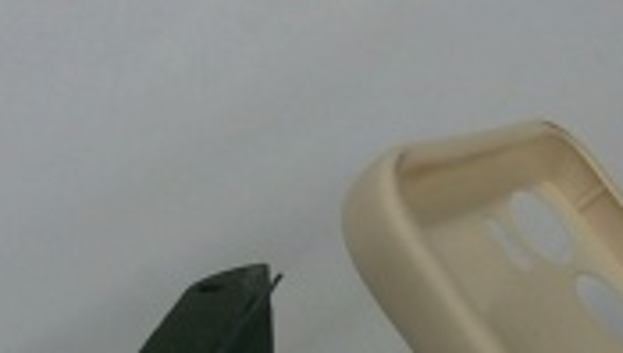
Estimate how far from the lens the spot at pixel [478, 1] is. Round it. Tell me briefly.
The spot at pixel [478, 1] sits 13 inches from the camera.
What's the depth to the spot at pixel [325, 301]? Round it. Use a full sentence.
By my estimate, the spot at pixel [325, 301] is 9 inches from the camera.
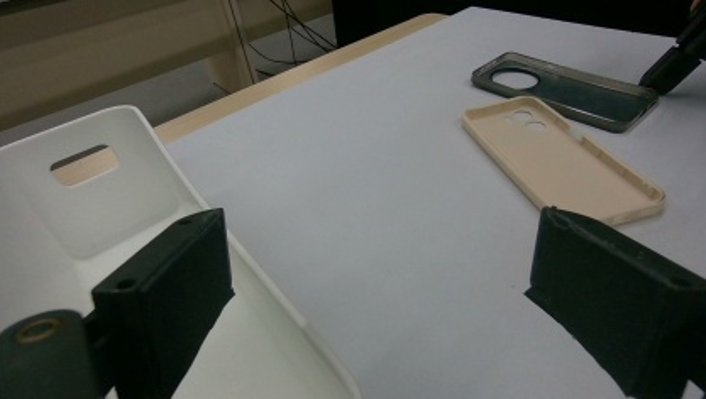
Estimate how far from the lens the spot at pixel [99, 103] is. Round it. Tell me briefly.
The spot at pixel [99, 103] sits 83 inches from the camera.
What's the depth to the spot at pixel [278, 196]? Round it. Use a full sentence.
By my estimate, the spot at pixel [278, 196] is 12 inches from the camera.
